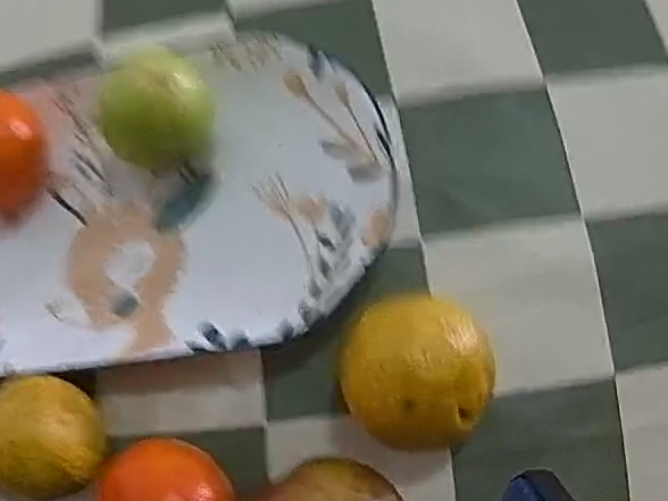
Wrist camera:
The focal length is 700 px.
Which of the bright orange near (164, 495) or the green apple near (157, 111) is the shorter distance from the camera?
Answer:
The bright orange.
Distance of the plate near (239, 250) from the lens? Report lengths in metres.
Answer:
0.322 m.
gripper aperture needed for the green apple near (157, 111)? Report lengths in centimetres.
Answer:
5.2 cm.
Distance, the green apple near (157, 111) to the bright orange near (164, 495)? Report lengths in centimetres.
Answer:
15.9 cm.
